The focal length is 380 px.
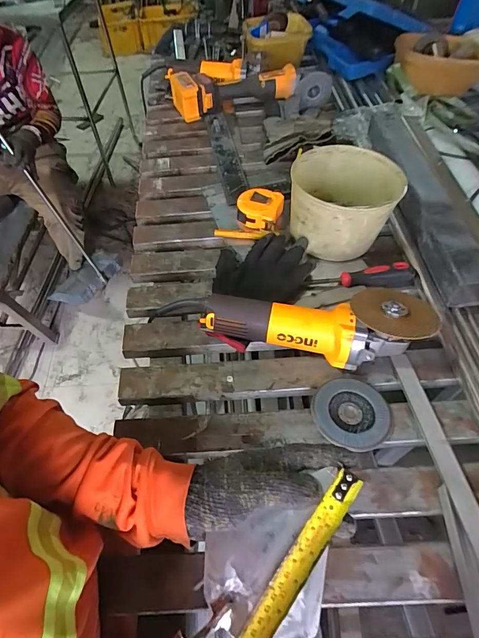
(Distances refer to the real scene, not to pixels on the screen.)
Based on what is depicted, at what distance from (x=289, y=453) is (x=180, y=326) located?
0.276m

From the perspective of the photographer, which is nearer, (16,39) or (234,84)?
(234,84)

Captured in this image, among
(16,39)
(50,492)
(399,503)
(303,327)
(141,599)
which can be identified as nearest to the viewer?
(50,492)

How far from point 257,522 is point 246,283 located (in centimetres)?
35.3

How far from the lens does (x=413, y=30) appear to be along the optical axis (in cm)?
95.8

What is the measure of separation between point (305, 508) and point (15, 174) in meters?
1.567

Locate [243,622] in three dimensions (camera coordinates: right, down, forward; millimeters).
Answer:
(1, 248, 313)

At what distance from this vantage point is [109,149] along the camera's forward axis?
98.48 inches

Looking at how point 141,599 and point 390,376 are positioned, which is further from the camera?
point 390,376

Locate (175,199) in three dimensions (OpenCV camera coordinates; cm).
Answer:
(-13.5, -24.5, 76.1)

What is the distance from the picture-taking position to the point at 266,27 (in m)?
1.005

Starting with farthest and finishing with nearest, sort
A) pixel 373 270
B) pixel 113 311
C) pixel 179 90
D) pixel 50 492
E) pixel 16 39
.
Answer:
pixel 113 311
pixel 16 39
pixel 179 90
pixel 373 270
pixel 50 492

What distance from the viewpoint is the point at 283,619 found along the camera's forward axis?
309 millimetres

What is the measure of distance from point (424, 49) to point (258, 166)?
19.74 inches

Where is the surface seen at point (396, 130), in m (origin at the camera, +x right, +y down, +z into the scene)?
(0.291, -0.357, 0.746)

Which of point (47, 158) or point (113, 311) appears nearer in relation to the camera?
point (47, 158)

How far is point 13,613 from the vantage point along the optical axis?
21.1cm

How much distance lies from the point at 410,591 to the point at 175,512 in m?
0.252

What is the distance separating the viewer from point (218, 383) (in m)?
0.518

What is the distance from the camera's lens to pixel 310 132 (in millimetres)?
777

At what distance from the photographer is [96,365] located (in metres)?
1.523

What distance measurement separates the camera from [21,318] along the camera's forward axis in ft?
4.534

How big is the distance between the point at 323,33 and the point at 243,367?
1.094m
